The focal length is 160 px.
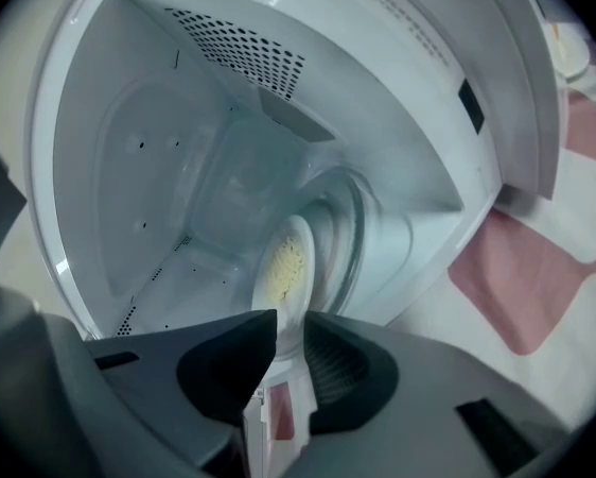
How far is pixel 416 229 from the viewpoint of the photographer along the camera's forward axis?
79 mm

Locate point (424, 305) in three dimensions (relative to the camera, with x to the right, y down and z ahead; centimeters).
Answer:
(8.8, 4.7, 9.2)

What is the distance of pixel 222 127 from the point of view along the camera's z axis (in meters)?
0.20

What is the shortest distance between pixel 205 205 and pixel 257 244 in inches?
5.10

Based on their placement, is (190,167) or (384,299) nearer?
(384,299)

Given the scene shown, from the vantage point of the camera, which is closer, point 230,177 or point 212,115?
point 212,115

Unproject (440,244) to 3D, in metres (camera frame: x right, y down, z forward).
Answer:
(0.073, 0.004, 0.067)

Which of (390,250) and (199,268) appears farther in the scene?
(199,268)

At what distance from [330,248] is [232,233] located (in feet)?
0.78

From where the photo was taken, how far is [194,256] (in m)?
0.29

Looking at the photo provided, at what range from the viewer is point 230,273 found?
319mm

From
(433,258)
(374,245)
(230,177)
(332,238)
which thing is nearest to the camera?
(433,258)

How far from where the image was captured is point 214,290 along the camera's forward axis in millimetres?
277

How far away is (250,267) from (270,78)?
320 millimetres

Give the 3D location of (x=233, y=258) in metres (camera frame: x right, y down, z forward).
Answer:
(-0.139, 0.044, 0.334)

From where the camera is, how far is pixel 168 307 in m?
0.19

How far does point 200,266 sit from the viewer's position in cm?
29.0

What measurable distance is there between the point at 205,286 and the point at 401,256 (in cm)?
30.8

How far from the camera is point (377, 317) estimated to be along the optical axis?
0.293 feet

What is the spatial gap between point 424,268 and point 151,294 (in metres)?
0.31

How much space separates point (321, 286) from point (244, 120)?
0.26 meters

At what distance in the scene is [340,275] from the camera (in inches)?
4.47

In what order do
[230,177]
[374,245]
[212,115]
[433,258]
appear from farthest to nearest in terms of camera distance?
1. [230,177]
2. [212,115]
3. [374,245]
4. [433,258]
